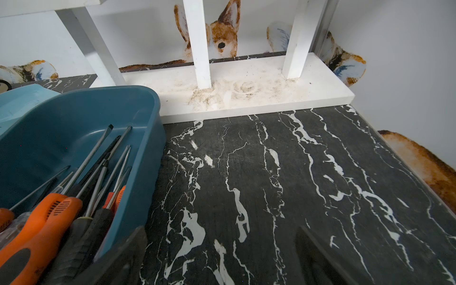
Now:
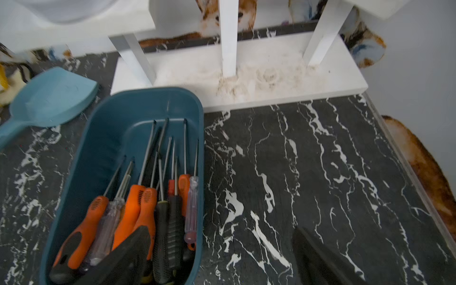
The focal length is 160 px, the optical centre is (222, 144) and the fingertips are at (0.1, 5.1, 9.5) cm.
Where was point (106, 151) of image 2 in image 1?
[43, 158]
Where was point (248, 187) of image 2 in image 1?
[215, 206]
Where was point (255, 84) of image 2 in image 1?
[231, 94]
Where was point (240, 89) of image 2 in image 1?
[215, 99]
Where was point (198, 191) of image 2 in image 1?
[134, 202]
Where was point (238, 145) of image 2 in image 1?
[207, 155]
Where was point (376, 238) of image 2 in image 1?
[409, 284]
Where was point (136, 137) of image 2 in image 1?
[87, 145]
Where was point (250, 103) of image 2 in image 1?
[225, 111]
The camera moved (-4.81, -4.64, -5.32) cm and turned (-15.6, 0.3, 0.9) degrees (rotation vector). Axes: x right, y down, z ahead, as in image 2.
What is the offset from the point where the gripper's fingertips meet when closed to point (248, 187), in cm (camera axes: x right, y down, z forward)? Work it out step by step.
Match in image 1: (215, 206)
Lens distortion: small
With the camera's turn undone = (215, 206) rotated by (15.6, -0.3, -0.9) degrees = (215, 160)
Parallax in x = 215 - 248 = -33 px
Pixels from centre = 215 - 222 = -7 px
Depth = (focal length * move right - pixels from centre * move ahead) / parallax = (160 * (-4.81) - (-7) * (-5.32)) / (-33) = (-769.6 - 37.24) / (-33) = -806.84 / (-33) = 24.4 cm
Right of the camera ~ 4.1 cm
Down from the camera ~ 6.2 cm
From the fingertips = (right, down, depth) - fingertips = (4.1, 6.2, 24.4) - (0.1, 5.1, 9.5) = (4.0, 1.1, 14.9) cm
Is that point where the fingertips would close? no
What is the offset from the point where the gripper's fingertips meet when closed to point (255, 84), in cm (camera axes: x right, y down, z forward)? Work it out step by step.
Match in image 1: (231, 94)
Lens distortion: small
With the camera's turn undone = (231, 94) rotated by (15.6, -0.3, -0.9) degrees = (230, 40)
Parallax in y = 40 - 84 = -44 px
Pixels from centre = 40 - 144 = -104 px
Depth = (focal length * move down - pixels from centre * move ahead) / parallax = (160 * (-4.64) - (-104) * (-5.32)) / (-44) = (-742.4 - 553.28) / (-44) = -1295.68 / (-44) = 29.4 cm
Right of the camera ~ 6.1 cm
Down from the camera ~ -10.3 cm
From the fingertips = (right, down, depth) - fingertips = (6.1, -10.3, 29.4) - (0.1, 5.1, 9.5) = (6.0, -15.4, 19.9) cm
Is that point where the fingertips would close? no
